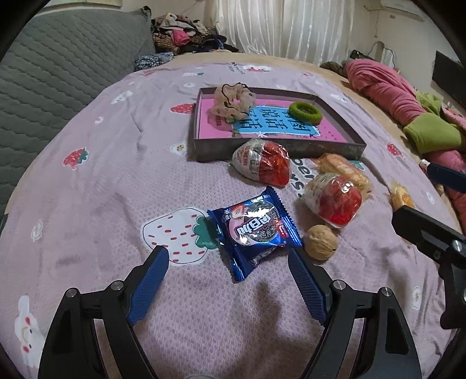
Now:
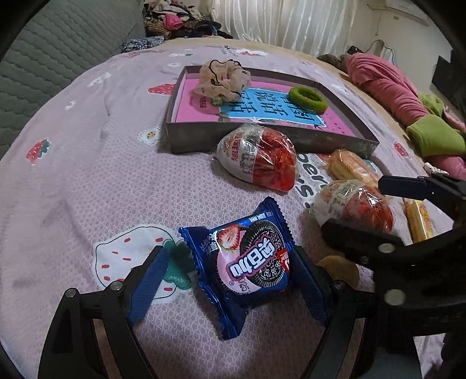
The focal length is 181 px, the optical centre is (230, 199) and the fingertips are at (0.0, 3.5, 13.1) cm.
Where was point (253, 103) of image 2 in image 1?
[259, 120]
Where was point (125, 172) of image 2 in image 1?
[164, 175]
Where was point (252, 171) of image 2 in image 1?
[257, 172]
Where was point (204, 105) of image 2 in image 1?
[219, 123]
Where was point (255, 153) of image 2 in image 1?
[259, 159]
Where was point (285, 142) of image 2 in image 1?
[280, 150]
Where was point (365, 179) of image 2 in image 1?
[347, 172]
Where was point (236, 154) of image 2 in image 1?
[246, 161]
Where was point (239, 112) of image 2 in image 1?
[248, 128]
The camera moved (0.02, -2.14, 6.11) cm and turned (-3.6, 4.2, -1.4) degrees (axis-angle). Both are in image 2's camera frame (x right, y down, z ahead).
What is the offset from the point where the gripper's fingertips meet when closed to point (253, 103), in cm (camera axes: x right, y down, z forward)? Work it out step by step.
Same point in image 1: (259, 120)
Lens distortion: too large to triangulate
Estimated depth ≈ 25.2 cm
Right of the camera ≈ 3.6 cm
Down from the camera ≈ -15.1 cm
Offset = (right, down, depth) − fingertips = (3.6, -15.1, 25.2) − (0.0, 3.5, 13.1) = (3.6, -18.6, 12.1) cm
If I closed now, would that point be between the fingertips? no
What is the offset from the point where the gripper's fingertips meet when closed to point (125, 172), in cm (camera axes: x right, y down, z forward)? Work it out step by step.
Same point in image 1: (164, 175)
Lens distortion: too large to triangulate
Estimated depth ≈ 14.8 cm
Right of the camera ≈ -9.9 cm
Down from the camera ≈ -2.6 cm
Offset = (right, down, depth) − fingertips = (-9.9, -2.6, 14.8) − (0.0, 3.5, 13.1) = (-9.9, -6.1, 1.7) cm
If I closed now, would that point be between the fingertips? no
